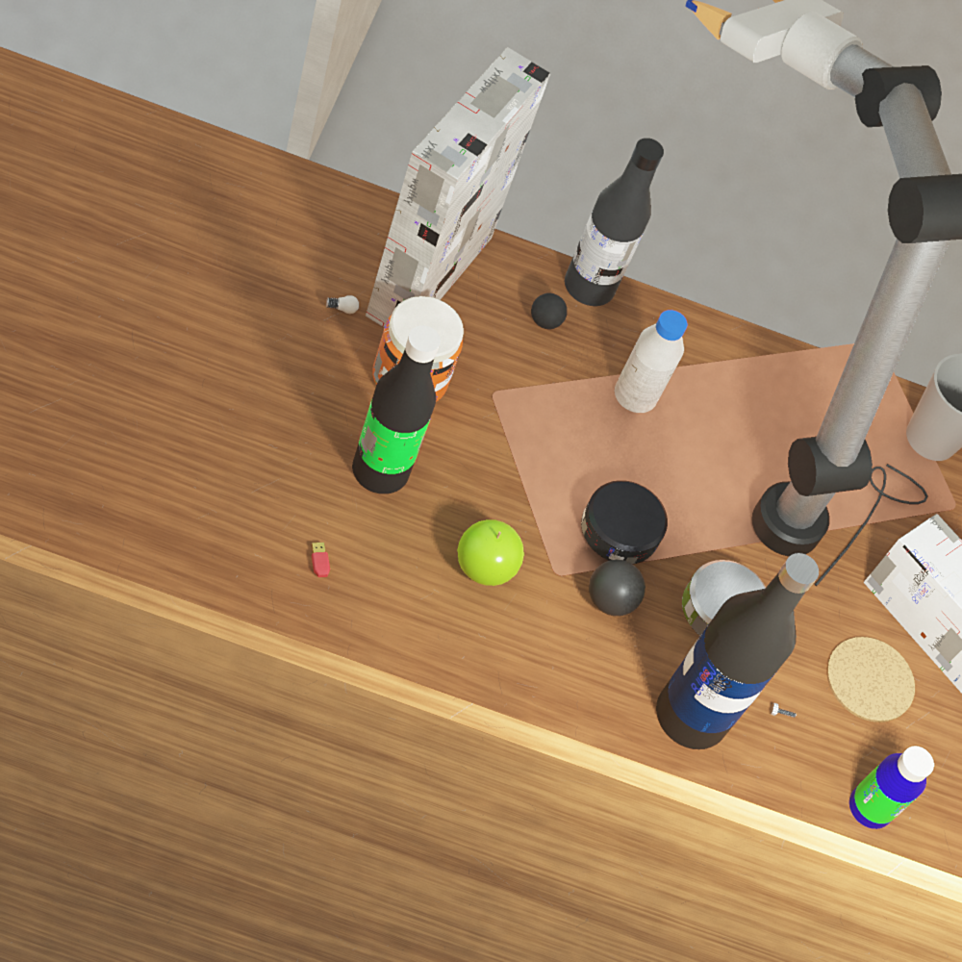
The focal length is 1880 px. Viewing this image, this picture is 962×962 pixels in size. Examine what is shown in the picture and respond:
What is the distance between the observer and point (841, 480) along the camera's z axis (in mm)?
1875

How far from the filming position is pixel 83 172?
2046mm

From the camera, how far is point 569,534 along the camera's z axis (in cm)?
193.9

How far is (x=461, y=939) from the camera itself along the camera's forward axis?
181.1 centimetres

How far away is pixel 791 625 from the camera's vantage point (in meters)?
1.675

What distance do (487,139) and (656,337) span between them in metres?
0.280

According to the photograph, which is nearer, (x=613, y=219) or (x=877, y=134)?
(x=613, y=219)

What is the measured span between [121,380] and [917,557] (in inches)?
32.63

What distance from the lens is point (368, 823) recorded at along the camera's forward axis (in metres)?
1.652

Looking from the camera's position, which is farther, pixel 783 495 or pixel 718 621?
pixel 783 495

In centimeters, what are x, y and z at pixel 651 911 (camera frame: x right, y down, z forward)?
(14.9, 37.5, 163.9)

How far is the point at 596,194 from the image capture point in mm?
3478

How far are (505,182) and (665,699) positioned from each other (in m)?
0.585

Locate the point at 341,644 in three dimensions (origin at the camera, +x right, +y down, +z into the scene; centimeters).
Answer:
(-13.5, 15.8, 181.6)

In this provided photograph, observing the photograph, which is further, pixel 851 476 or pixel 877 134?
pixel 877 134

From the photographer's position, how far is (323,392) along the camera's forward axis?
6.449 feet

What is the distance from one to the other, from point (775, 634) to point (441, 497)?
417 mm
